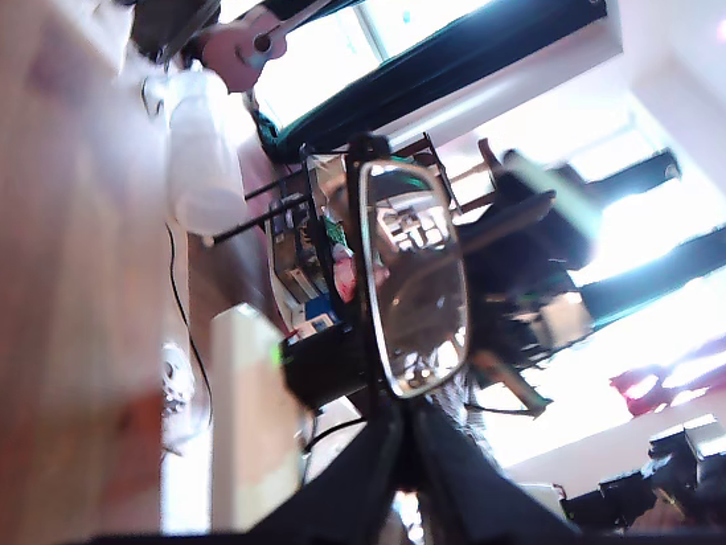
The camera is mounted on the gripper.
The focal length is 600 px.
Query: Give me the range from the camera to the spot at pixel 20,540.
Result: 0.237 metres or so.
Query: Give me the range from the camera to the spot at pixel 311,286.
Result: 2.322 metres or so.
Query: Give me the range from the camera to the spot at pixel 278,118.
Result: 3.945 metres or so.
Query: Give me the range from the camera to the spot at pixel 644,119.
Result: 3.692 metres or so.
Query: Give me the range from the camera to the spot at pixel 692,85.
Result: 3.413 metres or so.
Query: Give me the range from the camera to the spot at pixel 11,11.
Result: 0.404 metres or so.
